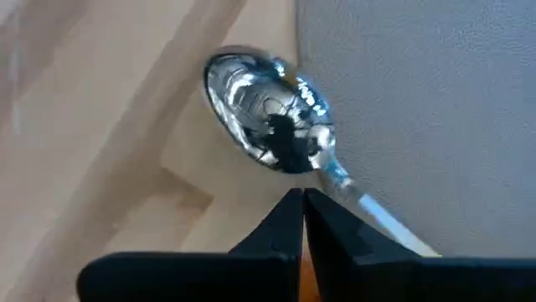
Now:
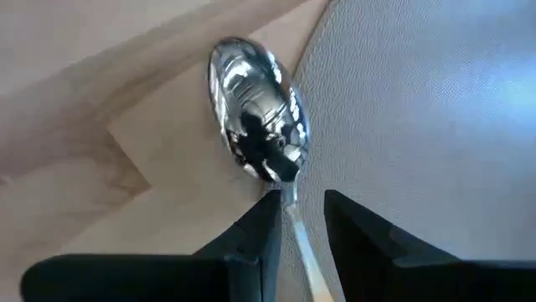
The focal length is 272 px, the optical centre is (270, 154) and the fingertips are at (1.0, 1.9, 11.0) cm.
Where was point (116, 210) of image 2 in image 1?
[195, 226]
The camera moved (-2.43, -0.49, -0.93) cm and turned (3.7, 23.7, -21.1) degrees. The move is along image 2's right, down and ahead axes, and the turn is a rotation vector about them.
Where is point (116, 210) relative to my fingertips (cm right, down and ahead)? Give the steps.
In image 1: (195, 226)
Lens distortion: small
Corrected for the turn = (195, 226) rotated by (-3.7, -23.7, 21.1) degrees = (14, 201)
Shift in x = 14 - 116 = -102 px
Pixels from centre = 14 - 270 = -256 px
Depth = (focal length * move right - pixels from centre * move ahead) / shift = (272 * (-2.43) - (-256) * (-0.93)) / (-102) = (-660.96 - 238.08) / (-102) = -899.04 / (-102) = 8.8 cm
Right of the camera = (x - centre x) * depth / focal length = (116 - 270) * 8.8 / 272 = -5.0 cm
Down from the camera = (y - centre y) * depth / focal length = (210 - 154) * 8.8 / 272 = 1.8 cm
Offset = (right, down, depth) - fingertips = (-5.0, 1.8, 8.8) - (1.0, 1.9, 11.0) = (-6.0, -0.1, -2.2) cm
Would closing now pinch that exact spot? no
